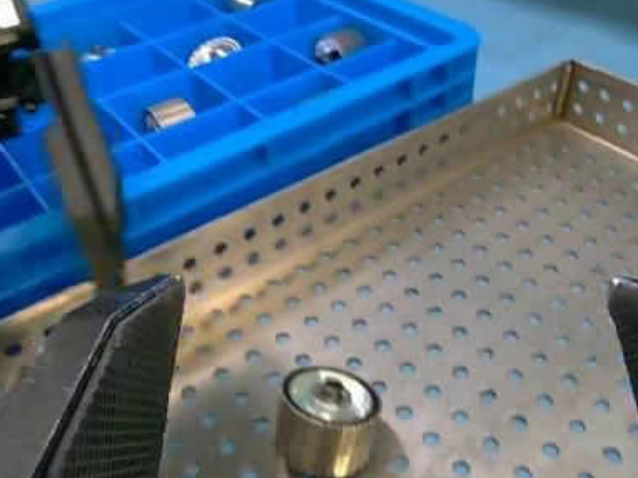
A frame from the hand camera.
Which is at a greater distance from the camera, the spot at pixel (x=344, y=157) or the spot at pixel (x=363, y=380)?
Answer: the spot at pixel (x=344, y=157)
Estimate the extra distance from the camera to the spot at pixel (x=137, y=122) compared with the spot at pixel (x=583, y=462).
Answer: 0.137 m
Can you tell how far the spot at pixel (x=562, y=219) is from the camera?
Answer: 0.324 m
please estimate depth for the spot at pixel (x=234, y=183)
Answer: 0.293 m
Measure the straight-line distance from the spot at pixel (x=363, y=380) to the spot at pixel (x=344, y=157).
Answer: 0.131 m
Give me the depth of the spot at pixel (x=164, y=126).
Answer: 0.339 m
